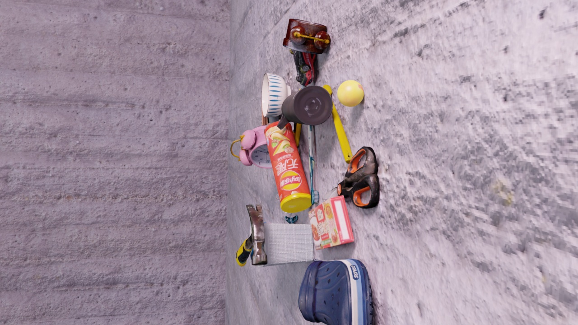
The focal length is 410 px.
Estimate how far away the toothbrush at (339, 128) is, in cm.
72.7
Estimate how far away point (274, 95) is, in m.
1.07
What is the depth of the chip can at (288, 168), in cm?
93.5
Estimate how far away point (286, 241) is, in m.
0.85
